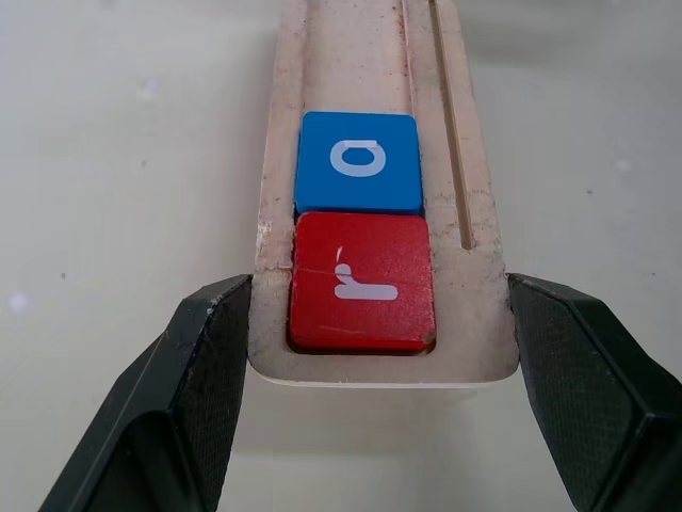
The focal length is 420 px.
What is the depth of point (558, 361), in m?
0.077
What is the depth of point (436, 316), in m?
0.097
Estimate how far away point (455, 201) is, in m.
0.111
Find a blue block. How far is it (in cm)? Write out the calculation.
Pixel: (358, 159)
Edges: (299, 162), (419, 163)
Apparent span = sqrt((419 - 299)^2 + (163 - 162)^2) = 120 px
Physical span ≈ 3.1 cm
Distance from the camera = focal length * physical span / apparent span = 420 * 3.1 / 120 = 10.8 cm
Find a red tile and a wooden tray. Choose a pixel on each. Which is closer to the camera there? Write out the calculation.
Red tile: at (360, 290), depth ≈ 9.4 cm
Wooden tray: at (352, 56), depth ≈ 13.4 cm
Depths: 9.4 < 13.4
Closer: red tile
